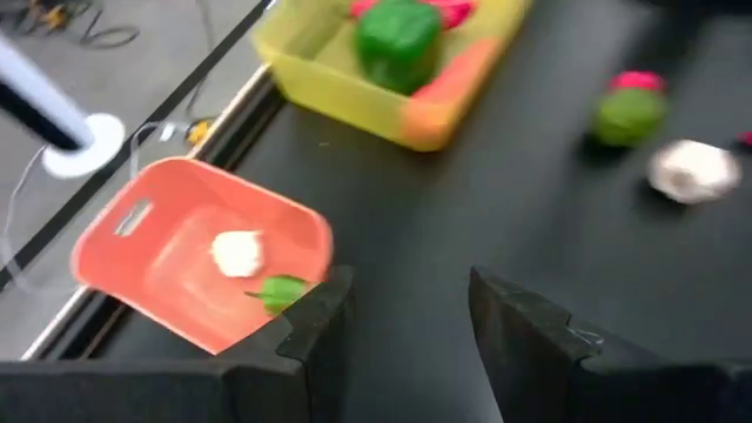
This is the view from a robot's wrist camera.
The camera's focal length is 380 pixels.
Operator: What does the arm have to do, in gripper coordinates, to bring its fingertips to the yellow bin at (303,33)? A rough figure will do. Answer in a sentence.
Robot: It's 86 mm to the left, 96 mm up and 314 mm forward in the gripper's frame.
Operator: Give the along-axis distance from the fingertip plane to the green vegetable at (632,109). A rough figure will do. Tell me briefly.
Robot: 203 mm or so.
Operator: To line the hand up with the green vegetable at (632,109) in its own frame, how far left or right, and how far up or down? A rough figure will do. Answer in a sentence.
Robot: The gripper should go 183 mm to the right and 33 mm up.
